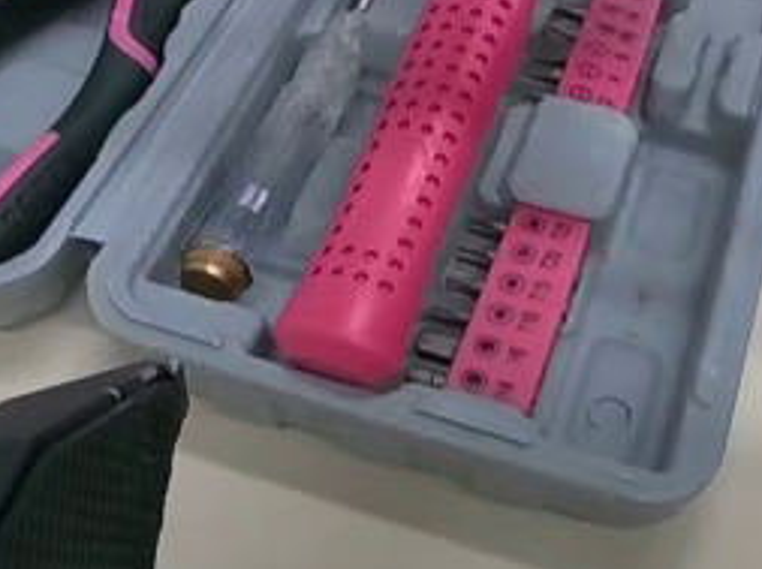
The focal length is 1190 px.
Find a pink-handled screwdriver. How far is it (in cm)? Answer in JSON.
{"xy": [350, 314], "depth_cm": 21.6}
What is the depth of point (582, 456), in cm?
20.2
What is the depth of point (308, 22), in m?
0.27
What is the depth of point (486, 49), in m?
0.25
